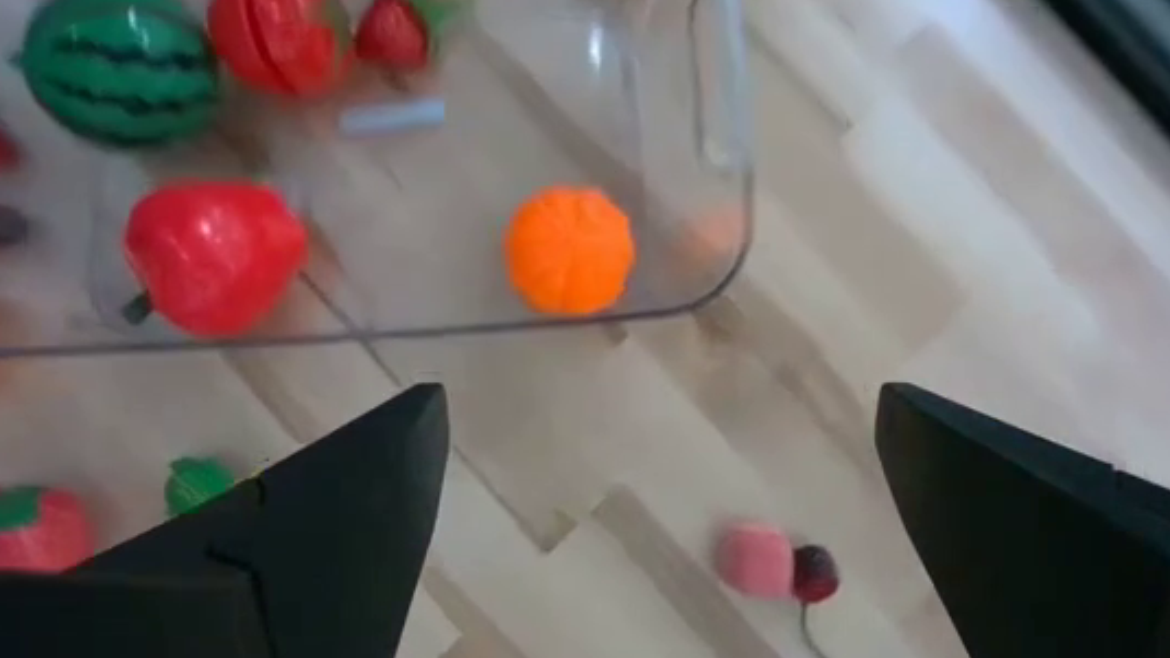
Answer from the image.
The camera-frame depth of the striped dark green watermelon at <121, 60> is 0.242m.
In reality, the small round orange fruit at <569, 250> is 0.051m wide.
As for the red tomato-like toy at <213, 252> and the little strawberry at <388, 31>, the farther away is the little strawberry.
